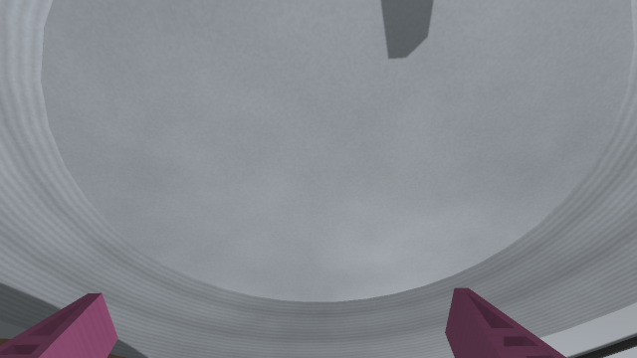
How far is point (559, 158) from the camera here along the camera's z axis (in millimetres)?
91

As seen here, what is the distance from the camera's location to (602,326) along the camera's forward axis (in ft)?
0.625

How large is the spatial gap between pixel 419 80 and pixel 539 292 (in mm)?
112

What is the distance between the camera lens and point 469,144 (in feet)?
0.284

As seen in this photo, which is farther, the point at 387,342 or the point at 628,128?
the point at 387,342

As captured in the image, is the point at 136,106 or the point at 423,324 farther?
the point at 423,324

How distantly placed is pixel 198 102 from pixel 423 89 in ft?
0.173

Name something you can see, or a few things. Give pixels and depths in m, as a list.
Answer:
- plate (317, 169): 0.091 m

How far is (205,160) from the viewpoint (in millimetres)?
87

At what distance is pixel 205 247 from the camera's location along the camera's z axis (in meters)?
0.114

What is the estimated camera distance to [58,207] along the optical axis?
9.4 cm

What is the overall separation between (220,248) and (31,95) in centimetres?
6.8

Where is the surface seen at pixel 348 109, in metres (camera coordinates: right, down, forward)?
(0.007, -0.017, 0.078)

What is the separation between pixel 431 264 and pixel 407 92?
79 millimetres

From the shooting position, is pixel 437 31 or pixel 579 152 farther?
pixel 579 152

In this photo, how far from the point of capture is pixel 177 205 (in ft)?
0.324

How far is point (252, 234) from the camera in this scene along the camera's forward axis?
0.361 ft

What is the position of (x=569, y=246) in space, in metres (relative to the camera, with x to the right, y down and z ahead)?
(0.090, 0.024, 0.114)
